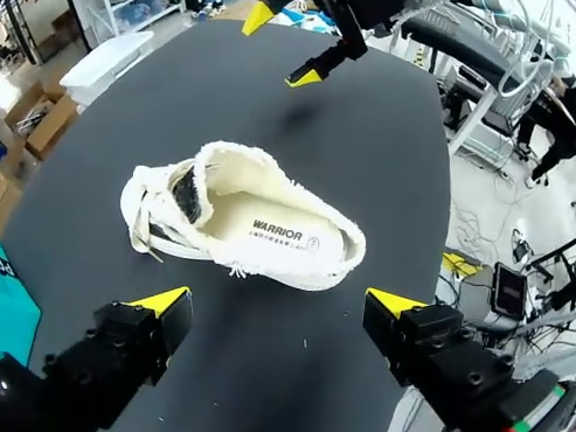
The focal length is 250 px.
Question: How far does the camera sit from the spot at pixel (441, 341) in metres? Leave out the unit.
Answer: 0.062

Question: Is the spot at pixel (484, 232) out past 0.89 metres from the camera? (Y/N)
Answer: Y

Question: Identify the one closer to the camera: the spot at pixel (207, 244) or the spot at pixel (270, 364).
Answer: spot at pixel (207, 244)

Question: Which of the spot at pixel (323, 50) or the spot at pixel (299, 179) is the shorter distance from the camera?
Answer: spot at pixel (299, 179)

